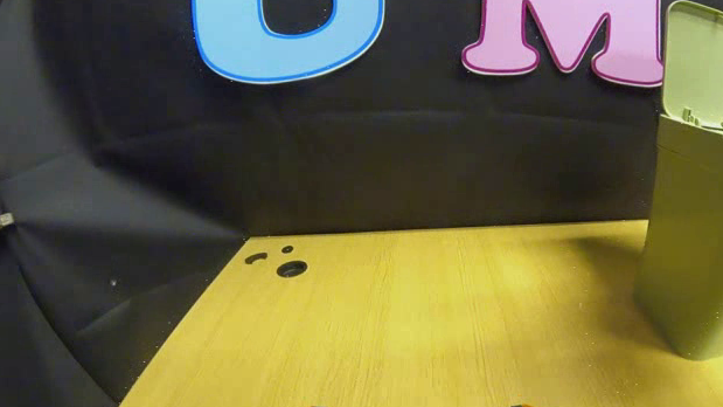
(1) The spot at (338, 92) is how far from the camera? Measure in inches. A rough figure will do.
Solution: 21 in
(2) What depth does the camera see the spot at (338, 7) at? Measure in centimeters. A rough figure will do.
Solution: 47 cm
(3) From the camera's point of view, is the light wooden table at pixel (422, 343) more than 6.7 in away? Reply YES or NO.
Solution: YES
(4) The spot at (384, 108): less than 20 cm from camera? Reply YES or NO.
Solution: NO
